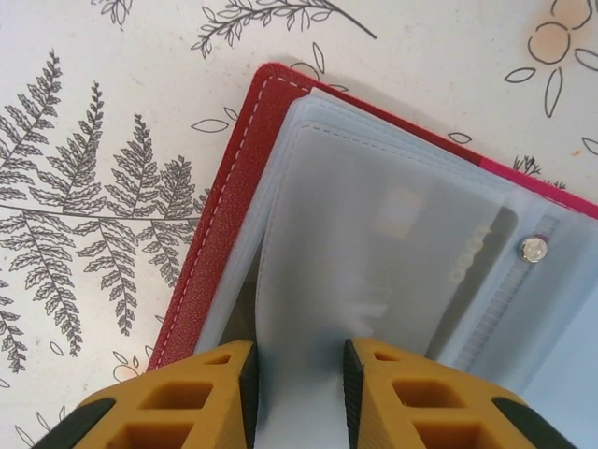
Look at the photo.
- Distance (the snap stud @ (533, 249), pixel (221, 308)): 8.1cm
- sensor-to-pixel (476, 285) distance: 9.4cm
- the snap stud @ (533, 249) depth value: 9.1cm
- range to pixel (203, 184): 9.7cm
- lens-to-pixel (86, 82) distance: 9.3cm
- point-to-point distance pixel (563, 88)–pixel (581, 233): 3.5cm
